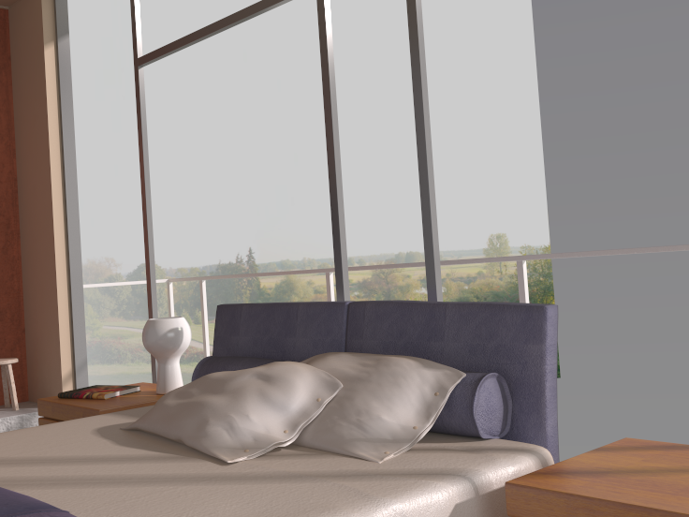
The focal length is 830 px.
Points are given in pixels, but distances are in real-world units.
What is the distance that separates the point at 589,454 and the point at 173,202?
2099cm

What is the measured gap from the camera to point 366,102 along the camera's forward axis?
22.8m

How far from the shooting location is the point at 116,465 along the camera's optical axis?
2.35 metres

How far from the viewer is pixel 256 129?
2255 centimetres

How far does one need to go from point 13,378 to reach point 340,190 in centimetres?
313

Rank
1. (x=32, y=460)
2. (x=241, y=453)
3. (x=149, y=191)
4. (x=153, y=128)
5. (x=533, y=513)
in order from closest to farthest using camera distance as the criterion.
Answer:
(x=533, y=513)
(x=241, y=453)
(x=32, y=460)
(x=149, y=191)
(x=153, y=128)

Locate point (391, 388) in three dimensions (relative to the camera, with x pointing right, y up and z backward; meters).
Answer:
(0.14, -0.38, -2.44)

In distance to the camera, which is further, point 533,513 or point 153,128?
point 153,128

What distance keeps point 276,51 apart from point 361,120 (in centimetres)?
300

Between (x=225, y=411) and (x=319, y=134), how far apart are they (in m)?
20.5

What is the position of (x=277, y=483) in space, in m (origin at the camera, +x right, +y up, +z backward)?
(-0.16, -0.55, -2.04)

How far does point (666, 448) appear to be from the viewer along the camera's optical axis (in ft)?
7.15

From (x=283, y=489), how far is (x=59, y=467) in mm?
765

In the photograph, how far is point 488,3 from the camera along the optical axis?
23.0m

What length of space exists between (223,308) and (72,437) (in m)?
0.98

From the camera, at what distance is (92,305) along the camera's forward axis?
2218 cm

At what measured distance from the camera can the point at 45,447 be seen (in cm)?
267

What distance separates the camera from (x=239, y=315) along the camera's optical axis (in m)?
3.51

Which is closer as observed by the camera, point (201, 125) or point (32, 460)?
point (32, 460)

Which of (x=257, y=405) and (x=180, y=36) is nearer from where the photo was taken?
(x=257, y=405)

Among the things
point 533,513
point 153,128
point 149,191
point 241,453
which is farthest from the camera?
point 153,128

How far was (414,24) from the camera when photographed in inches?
131

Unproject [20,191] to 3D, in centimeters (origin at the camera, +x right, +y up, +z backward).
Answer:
(-236, 49, -595)
